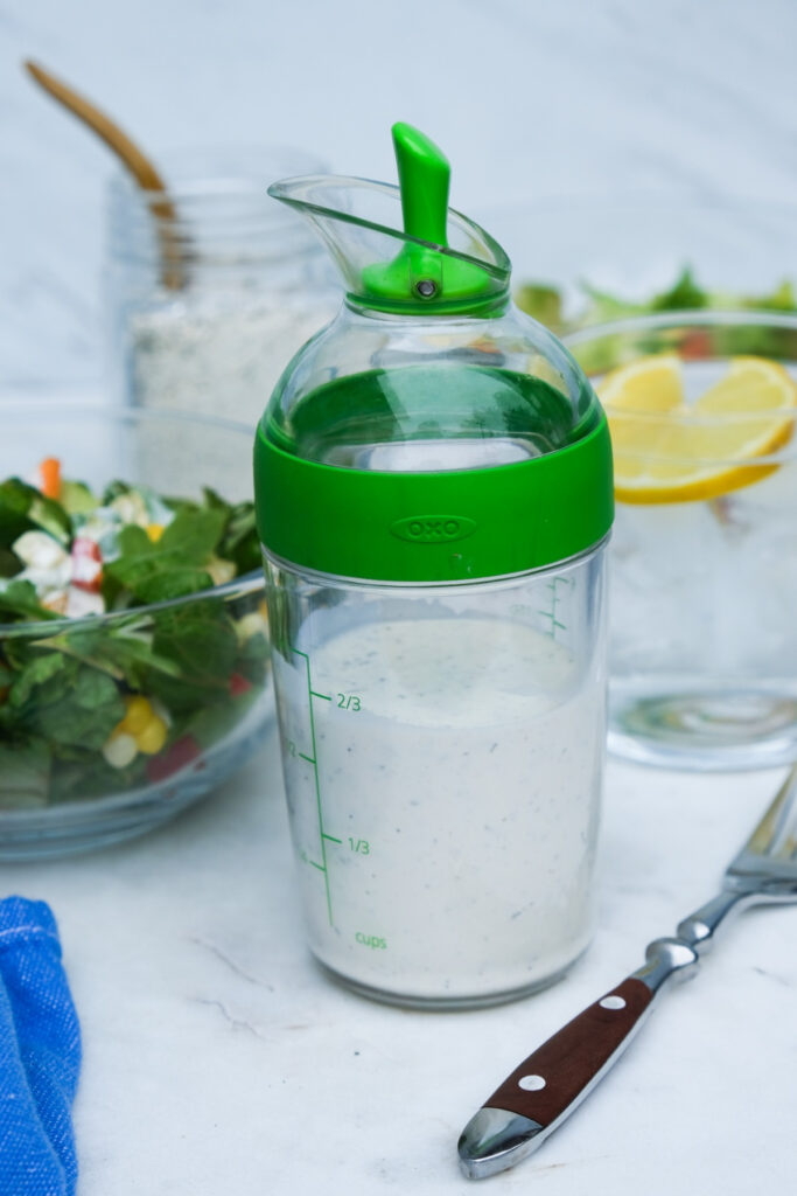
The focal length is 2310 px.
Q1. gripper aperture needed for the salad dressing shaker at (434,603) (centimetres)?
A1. 7.3

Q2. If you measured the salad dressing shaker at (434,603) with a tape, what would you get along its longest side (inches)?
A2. 7.7

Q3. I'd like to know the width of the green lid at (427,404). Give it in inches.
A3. 2.8

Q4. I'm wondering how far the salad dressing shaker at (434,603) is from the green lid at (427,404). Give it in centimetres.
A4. 4.7

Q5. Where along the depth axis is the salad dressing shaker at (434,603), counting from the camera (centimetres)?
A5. 51.8

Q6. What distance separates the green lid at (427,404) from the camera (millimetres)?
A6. 500

